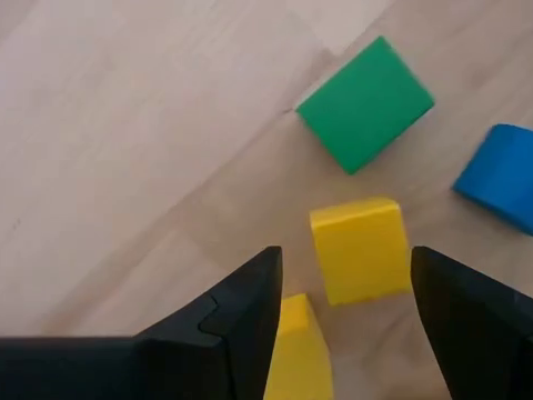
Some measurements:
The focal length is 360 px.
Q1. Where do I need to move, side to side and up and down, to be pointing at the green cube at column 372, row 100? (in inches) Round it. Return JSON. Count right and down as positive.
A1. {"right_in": 0, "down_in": -2}

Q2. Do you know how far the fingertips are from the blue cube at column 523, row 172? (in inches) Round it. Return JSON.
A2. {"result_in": 3}

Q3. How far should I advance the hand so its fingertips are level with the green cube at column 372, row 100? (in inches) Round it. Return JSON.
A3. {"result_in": 1}

